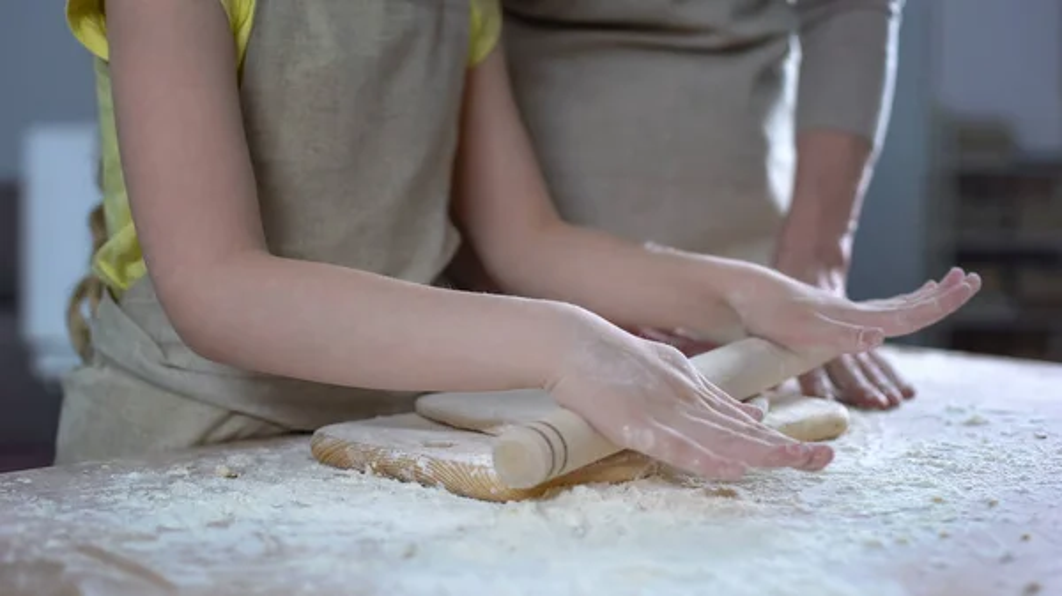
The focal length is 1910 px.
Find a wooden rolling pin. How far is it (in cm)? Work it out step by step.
Location: (586, 444)
Endpoints: (494, 469), (834, 356)
Apparent span = √((834 - 494)² + (469 - 356)²) = 358 px
Real span ≈ 20.5 cm
Distance from the camera = focal length × real span / apparent span = 1910 × 20.5 / 358 = 109.4 cm
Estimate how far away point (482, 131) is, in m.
1.498
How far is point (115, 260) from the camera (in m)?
1.371
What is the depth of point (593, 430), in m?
1.107
